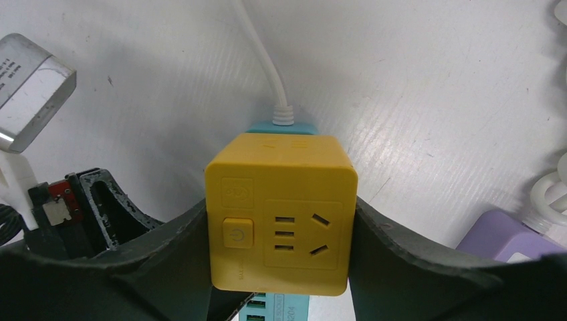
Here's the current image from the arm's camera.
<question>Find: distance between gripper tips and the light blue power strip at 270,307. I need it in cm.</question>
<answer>7.6 cm, roughly.</answer>
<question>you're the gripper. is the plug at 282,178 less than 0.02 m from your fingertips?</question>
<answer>no</answer>
